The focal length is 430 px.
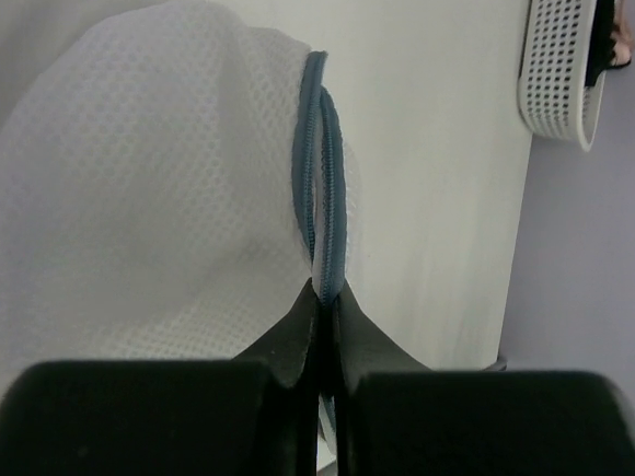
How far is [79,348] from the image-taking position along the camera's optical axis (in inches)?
6.44

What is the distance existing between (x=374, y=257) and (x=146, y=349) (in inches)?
8.17

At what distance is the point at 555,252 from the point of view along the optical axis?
750 mm

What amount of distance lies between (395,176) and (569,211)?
543 millimetres

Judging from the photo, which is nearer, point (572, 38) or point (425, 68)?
point (425, 68)

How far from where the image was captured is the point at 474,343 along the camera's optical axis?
2.020 ft

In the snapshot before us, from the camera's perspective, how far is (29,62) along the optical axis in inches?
5.68

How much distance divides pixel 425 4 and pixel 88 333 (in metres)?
0.351

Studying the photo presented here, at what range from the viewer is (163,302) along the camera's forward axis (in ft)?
0.600

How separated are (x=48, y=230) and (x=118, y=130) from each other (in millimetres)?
43

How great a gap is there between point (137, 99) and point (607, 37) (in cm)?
64.2

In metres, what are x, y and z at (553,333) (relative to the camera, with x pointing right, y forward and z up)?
(0.419, 0.747, -0.169)

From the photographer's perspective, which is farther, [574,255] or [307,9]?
[574,255]

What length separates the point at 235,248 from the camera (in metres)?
0.197

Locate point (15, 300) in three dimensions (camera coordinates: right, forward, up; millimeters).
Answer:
(-103, 148, -21)

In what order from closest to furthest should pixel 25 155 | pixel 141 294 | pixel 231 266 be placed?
pixel 25 155, pixel 141 294, pixel 231 266

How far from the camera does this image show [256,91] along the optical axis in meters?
0.175

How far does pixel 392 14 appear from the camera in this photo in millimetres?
318

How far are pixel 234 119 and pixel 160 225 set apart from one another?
5.3 centimetres

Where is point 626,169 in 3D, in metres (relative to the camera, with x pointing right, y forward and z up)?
(0.520, 0.698, 0.116)

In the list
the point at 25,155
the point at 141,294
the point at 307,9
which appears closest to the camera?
the point at 25,155

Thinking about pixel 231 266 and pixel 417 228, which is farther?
pixel 417 228

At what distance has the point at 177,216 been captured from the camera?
0.179m
